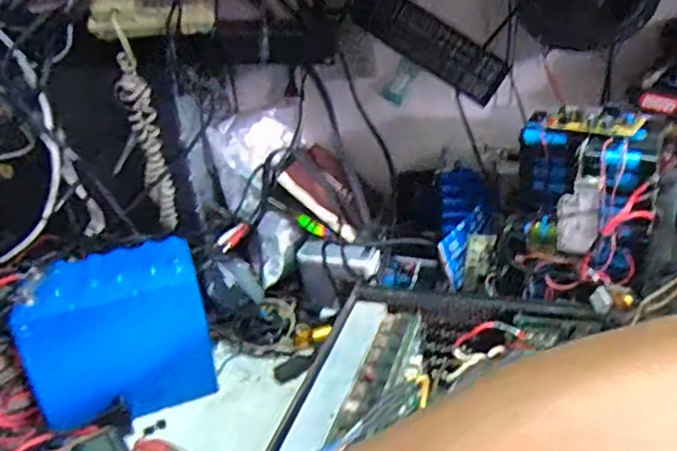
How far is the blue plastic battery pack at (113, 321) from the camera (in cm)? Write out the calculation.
Edge pixels: (20, 357), (206, 314)
Physical size ≈ 22.5 cm
Size in the image = √((206 - 20)² + (357 - 314)²) = 191 px
Focal length ≈ 580 px
Depth = focal length · physical size / size in the image = 580 · 22.5 / 191 = 68.3 cm
